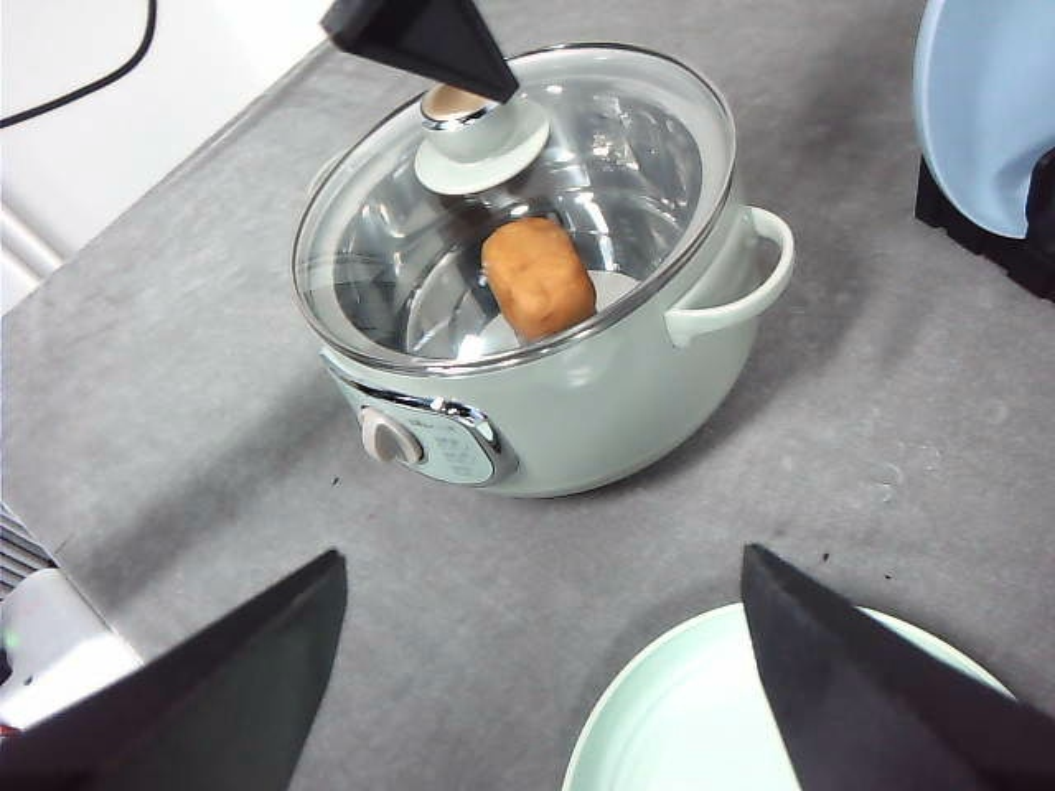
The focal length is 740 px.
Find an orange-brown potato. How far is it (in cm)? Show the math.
Location: (536, 276)
Endpoints: (495, 296), (578, 256)
Apparent size = sqrt((578 - 495)**2 + (296 - 256)**2) = 92 px
True size ~ 5.2 cm
Distance = focal length * true size / apparent size = 740 * 5.2 / 92 = 41.8 cm
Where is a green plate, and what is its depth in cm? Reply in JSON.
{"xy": [727, 725], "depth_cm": 32.7}
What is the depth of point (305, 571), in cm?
11.5
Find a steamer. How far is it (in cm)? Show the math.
Location: (660, 371)
Endpoints: (331, 377), (734, 187)
Apparent size = sqrt((734 - 331)**2 + (377 - 187)**2) = 446 px
True size ~ 21.7 cm
Distance = focal length * true size / apparent size = 740 * 21.7 / 446 = 36.0 cm
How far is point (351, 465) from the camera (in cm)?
49.0
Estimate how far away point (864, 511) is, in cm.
37.2
